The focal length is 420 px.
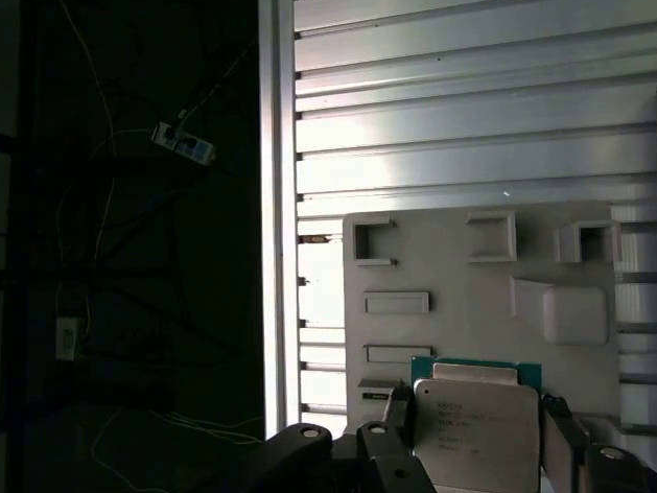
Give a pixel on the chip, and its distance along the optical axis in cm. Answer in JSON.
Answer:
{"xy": [476, 438], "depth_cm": 14.7}

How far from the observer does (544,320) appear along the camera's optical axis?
0.211 meters

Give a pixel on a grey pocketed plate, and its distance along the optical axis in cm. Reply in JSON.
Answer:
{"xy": [455, 265], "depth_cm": 35.2}

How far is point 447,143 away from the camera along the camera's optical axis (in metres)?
0.364

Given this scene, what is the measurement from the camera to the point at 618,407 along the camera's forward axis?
0.318m

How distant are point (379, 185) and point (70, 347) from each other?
1.467 metres

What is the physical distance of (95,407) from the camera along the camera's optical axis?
1393 millimetres

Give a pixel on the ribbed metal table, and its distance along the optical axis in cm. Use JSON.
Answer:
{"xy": [466, 98], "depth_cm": 36.2}

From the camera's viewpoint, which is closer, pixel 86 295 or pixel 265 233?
pixel 265 233

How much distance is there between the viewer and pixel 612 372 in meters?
0.320

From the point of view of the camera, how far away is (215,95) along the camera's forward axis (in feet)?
4.325

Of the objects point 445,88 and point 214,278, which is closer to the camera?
point 445,88

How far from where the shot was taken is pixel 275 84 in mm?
407

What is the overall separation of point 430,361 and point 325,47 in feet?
1.112

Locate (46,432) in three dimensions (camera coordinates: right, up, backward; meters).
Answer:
(-1.006, -0.665, -1.449)

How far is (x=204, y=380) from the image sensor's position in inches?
50.68

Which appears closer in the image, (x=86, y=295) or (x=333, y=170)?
(x=333, y=170)

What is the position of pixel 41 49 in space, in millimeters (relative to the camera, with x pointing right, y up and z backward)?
(-1054, 723, -1512)

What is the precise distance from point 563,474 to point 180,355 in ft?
4.393

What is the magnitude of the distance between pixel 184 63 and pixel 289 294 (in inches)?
48.39
